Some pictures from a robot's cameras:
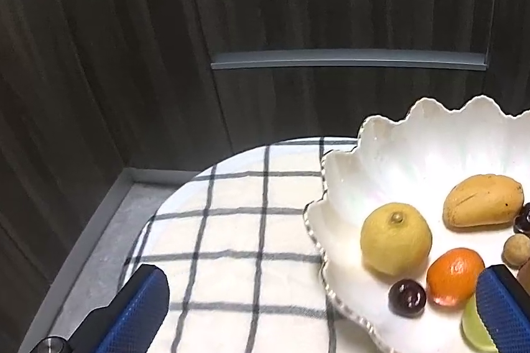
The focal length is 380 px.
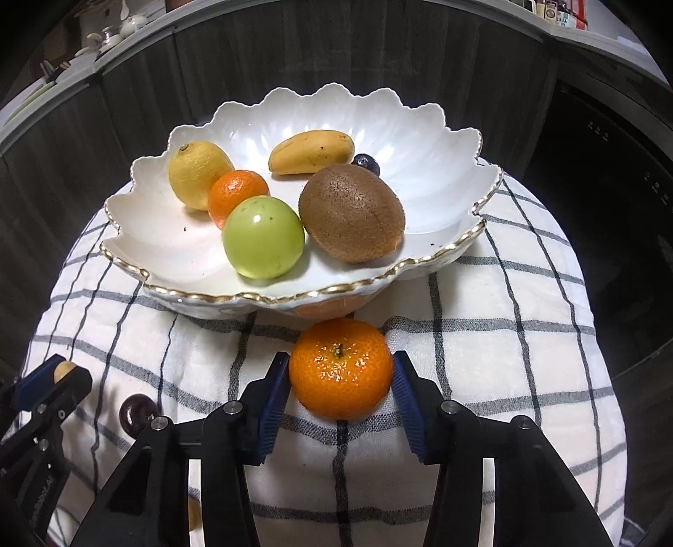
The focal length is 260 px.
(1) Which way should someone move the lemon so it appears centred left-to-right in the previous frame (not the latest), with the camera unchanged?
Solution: left
